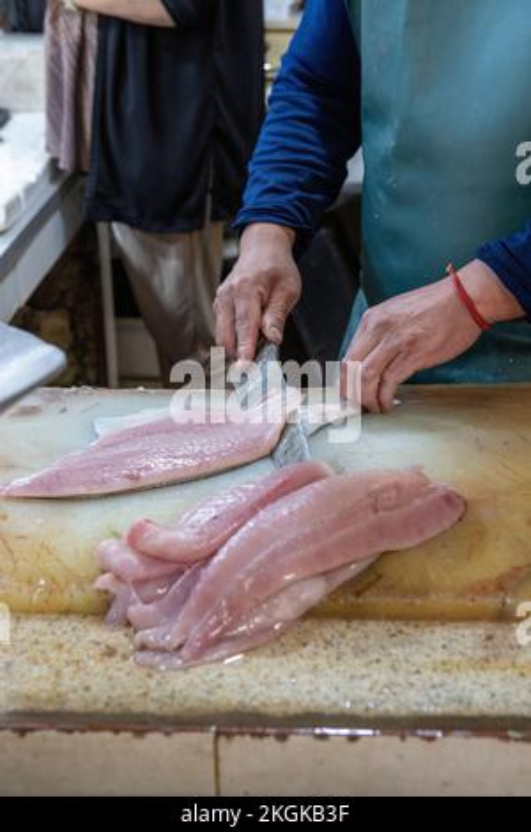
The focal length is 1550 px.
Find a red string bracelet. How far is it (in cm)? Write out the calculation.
Location: (466, 300)
Opposite edges: (446, 266), (484, 331)
Span in the image = sqrt((484 - 446)^2 + (331 - 266)^2) = 75 px
Physical span: about 6.9 cm
Depth = focal length * physical span / span in the image = 1550 * 6.9 / 75 = 142.6 cm
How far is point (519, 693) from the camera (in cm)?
120.7
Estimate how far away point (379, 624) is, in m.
1.276
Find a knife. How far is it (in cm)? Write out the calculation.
Location: (257, 395)
Opposite edges: (259, 347), (294, 461)
Span in the image = sqrt((294 - 259)^2 + (461 - 347)^2) = 119 px
Physical span: about 11.7 cm
Depth = focal length * physical span / span in the image = 1550 * 11.7 / 119 = 152.4 cm
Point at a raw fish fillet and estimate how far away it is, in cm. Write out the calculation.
Location: (280, 560)
Opposite edges: (135, 638), (443, 485)
Span in the image = sqrt((443 - 135)^2 + (638 - 485)^2) = 344 px
Physical span: about 28.2 cm
Depth = focal length * physical span / span in the image = 1550 * 28.2 / 344 = 127.1 cm
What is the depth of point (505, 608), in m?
1.278
